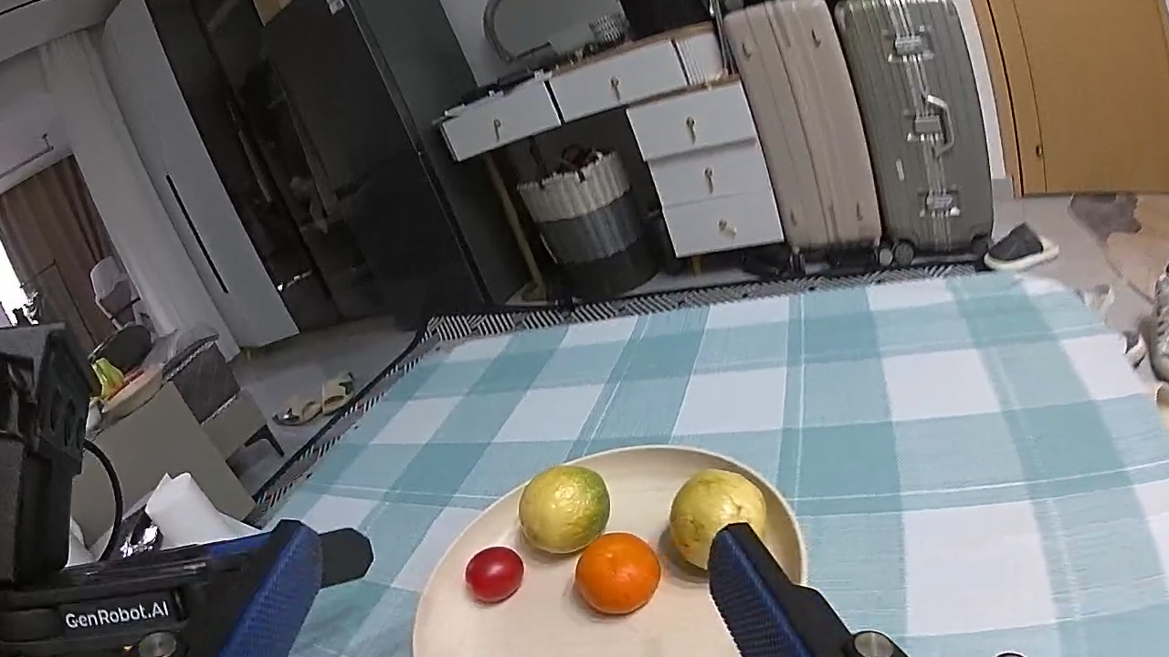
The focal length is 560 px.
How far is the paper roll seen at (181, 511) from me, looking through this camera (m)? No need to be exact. 0.64 meters.
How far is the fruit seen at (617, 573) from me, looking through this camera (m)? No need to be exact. 0.29 meters.
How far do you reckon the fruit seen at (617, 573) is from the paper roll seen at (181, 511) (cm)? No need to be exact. 61 centimeters.
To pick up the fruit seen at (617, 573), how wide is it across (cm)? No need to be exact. 5 centimeters.
